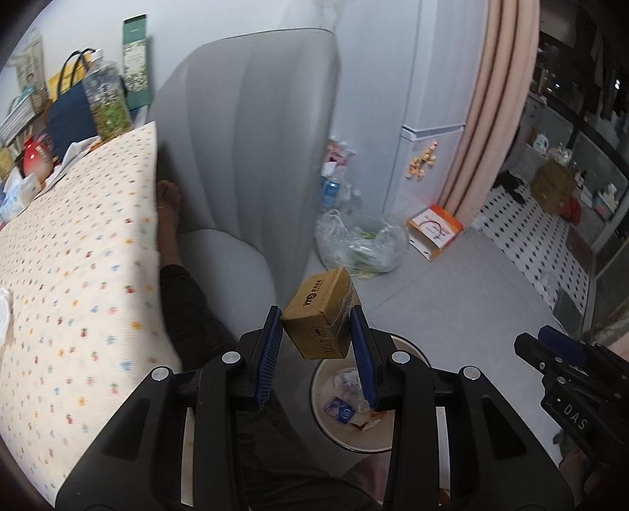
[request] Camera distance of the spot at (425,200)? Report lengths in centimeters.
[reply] 108.5 centimeters
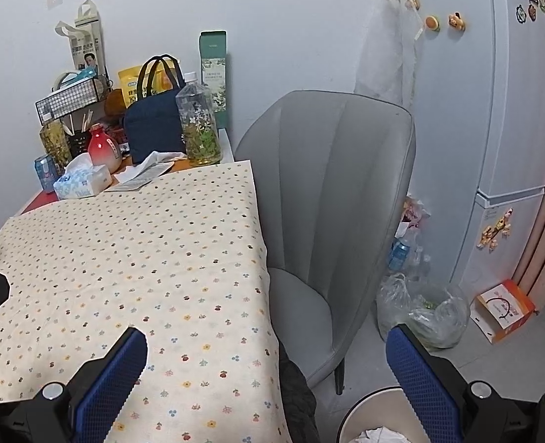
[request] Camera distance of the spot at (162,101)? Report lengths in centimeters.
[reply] 71.5 centimeters
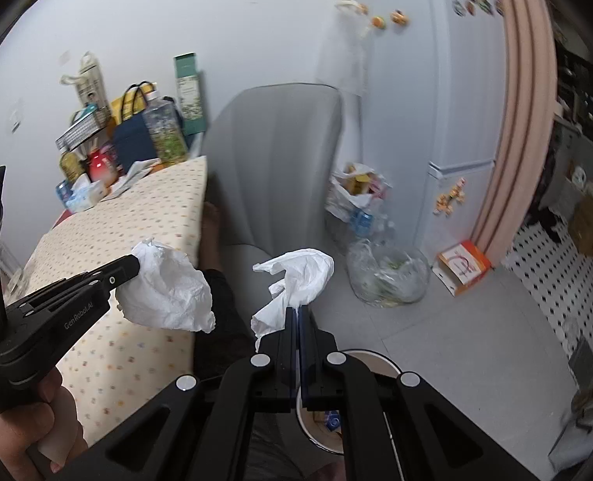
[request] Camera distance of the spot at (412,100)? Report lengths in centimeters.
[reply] 67.6 centimeters
